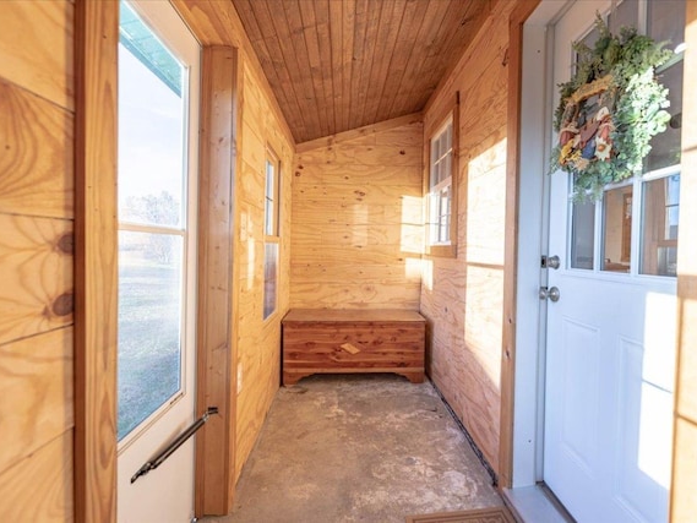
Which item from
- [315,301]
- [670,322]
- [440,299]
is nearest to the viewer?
[670,322]

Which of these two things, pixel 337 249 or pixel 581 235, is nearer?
pixel 581 235

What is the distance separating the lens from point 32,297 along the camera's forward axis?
621mm

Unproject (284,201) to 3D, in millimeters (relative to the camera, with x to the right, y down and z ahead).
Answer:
(-581, -556, 3177)

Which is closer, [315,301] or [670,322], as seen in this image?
[670,322]

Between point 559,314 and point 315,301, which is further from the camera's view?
point 315,301

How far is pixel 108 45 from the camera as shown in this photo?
738mm

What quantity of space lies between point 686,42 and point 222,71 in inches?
61.2

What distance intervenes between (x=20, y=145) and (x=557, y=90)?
1838mm

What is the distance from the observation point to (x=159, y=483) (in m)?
1.25

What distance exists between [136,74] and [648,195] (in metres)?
1.65

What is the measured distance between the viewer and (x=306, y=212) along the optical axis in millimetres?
3595

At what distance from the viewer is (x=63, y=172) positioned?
66cm

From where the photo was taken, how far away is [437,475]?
180 centimetres

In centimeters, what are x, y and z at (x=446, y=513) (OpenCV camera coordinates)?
(45, 115, 153)

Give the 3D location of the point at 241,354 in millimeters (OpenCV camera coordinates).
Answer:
(-529, 467, 1733)

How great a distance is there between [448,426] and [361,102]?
265 centimetres

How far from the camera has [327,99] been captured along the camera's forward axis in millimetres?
2712

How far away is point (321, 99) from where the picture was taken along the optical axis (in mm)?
2681

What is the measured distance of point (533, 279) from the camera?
155 centimetres

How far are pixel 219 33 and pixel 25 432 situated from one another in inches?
58.5

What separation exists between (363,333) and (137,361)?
2.14 meters

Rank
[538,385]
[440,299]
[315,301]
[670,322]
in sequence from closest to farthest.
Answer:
[670,322] → [538,385] → [440,299] → [315,301]
